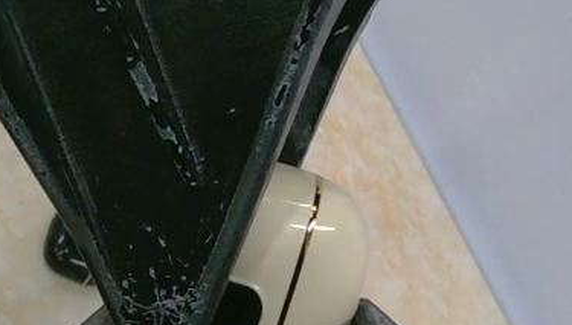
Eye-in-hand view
Operator: How far away does the spot at (420, 6) sit from the point where this was shot, in inches? Just the number.
Robot: 25.8
Operator: Which is at a greater distance from the camera, the spot at (173, 136) or the spot at (433, 72)?
Robot: spot at (433, 72)
Operator: How far away from the viewer does the spot at (182, 173) sit, in inches? Just the number.
Robot: 4.2
Operator: What's the camera's distance to the spot at (159, 38), in inches? Just the number.
Robot: 4.1
Operator: Along the viewing direction, how far away is the spot at (496, 6), in inches? Just the number.
Robot: 23.8
Operator: How far from the camera would you say the spot at (37, 138) is, in inches? Just the number.
Robot: 4.2
Operator: How far off is the spot at (433, 72) from the spot at (37, 138), in inches? Just the number.
Robot: 23.1
